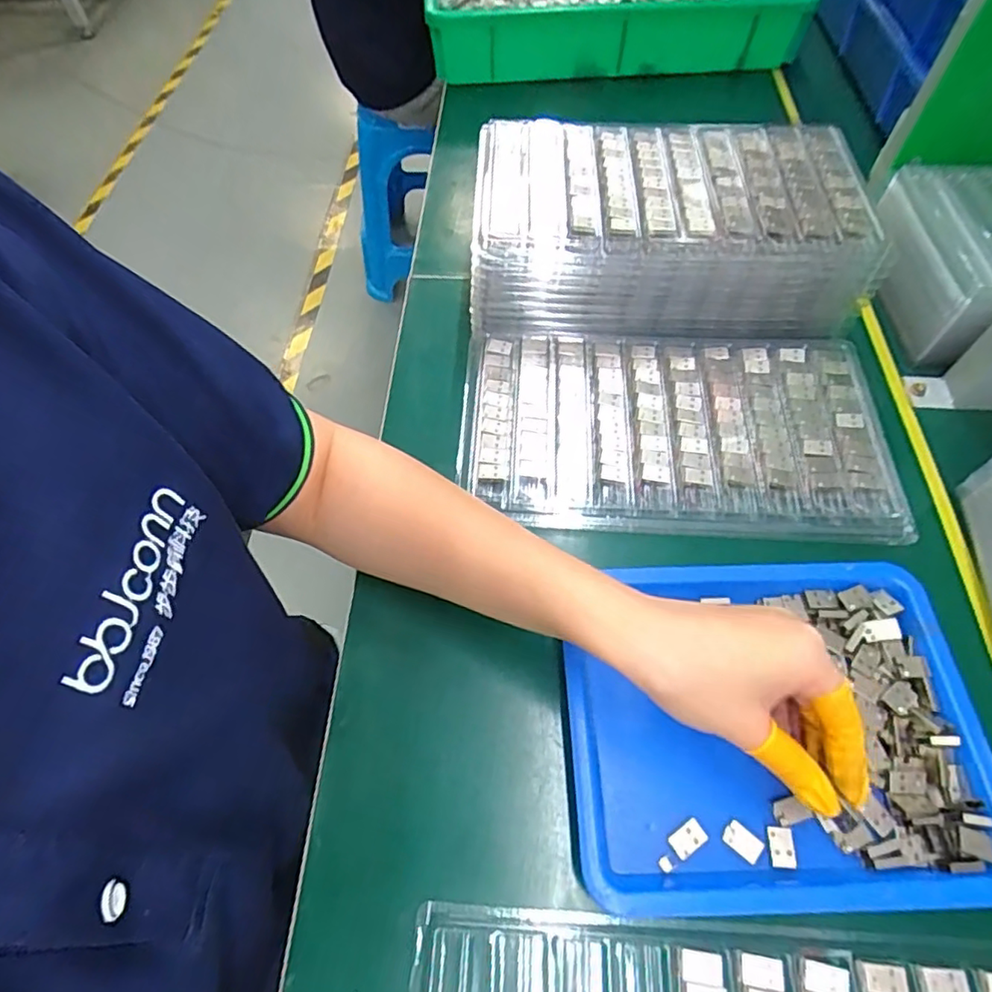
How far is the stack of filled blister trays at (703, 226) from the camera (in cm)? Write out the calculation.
Edge pixels: (471, 226), (882, 231)
Actual span ≈ 33.0 cm
Span in the image = √((882 − 471)² + (231 − 226)²) = 411 px
Focal length ≈ 600 px
Depth = focal length × actual span ÷ span in the image = 600 × 33.0 ÷ 411 = 48.2 cm
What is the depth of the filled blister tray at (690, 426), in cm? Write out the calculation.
Edge pixels: (462, 426), (886, 443)
Actual span ≈ 30.3 cm
Span in the image = √((886 − 462)² + (443 − 426)²) = 424 px
Depth = focal length × actual span ÷ span in the image = 600 × 30.3 ÷ 424 = 42.9 cm
